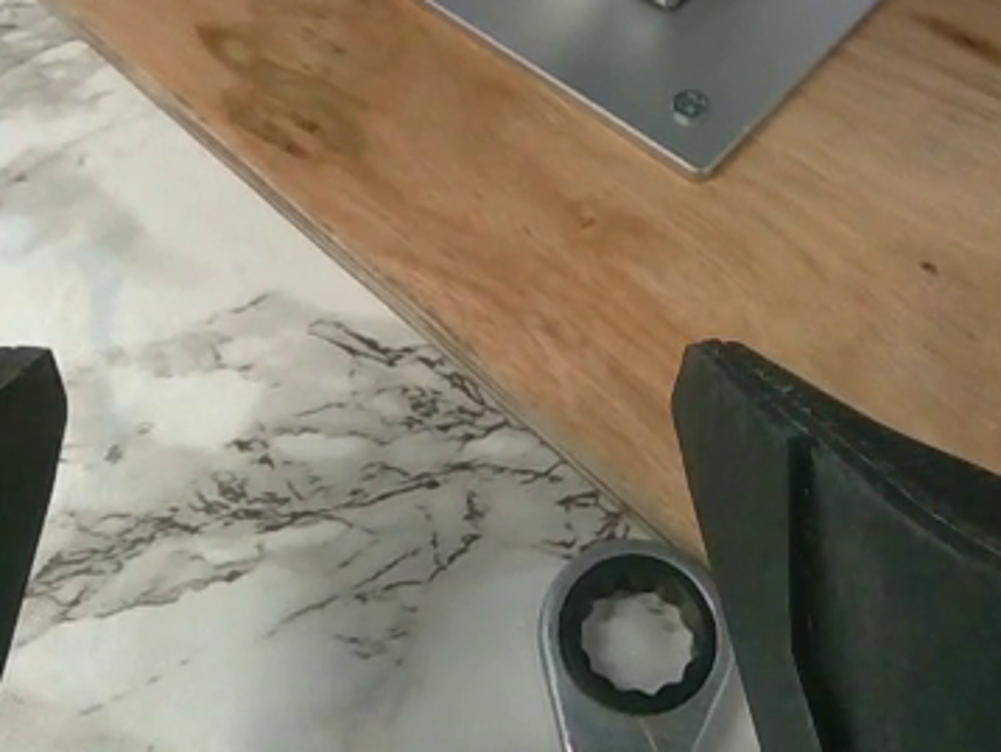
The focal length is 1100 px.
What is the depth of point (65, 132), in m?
0.275
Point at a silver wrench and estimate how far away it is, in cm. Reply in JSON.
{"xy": [630, 742], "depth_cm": 17.3}
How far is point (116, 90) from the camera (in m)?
0.280
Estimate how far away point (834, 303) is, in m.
0.207
